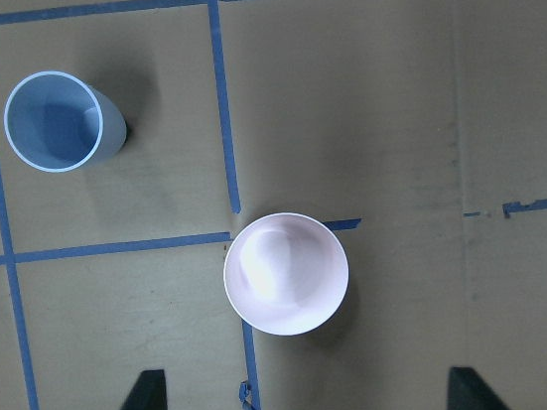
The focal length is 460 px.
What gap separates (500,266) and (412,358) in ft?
0.44

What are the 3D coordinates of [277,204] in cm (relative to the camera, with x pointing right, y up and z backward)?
(0.4, 0.1, -47.3)

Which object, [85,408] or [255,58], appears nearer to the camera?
[255,58]

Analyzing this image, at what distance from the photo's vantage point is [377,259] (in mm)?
480

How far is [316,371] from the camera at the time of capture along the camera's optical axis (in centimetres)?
49.2

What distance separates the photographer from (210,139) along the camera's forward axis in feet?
1.53

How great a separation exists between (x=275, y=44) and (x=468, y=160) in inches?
8.96

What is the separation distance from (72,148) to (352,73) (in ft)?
0.94

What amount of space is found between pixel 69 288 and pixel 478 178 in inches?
17.29

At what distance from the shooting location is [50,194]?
1.544 ft

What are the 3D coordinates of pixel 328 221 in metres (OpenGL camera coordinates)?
(0.057, -0.017, -0.475)

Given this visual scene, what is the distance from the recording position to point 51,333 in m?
0.49

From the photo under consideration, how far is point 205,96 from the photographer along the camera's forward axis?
1.510 ft

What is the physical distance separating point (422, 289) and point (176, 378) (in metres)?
0.28

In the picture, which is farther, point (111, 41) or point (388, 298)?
point (388, 298)

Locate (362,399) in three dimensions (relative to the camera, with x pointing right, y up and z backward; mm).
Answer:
(97, -211, -496)

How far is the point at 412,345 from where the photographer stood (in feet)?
1.61

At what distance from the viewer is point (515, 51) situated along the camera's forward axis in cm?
45.6

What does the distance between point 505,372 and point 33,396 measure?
0.51 m

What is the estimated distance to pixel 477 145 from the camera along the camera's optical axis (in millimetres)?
467
